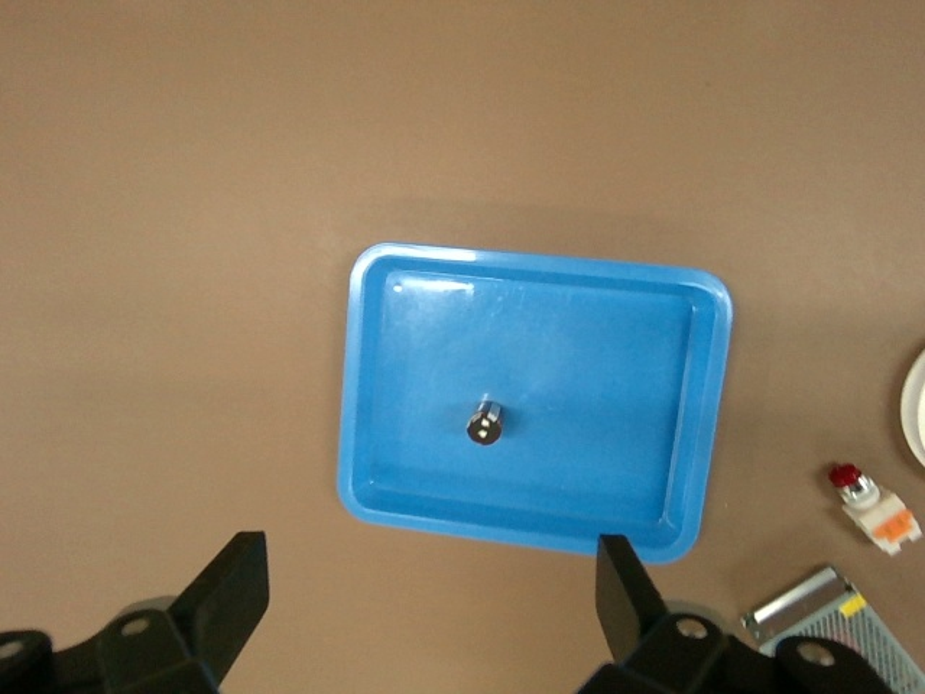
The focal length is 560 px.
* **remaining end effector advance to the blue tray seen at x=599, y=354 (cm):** 35.6
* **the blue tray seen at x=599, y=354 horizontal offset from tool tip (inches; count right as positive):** 5.2
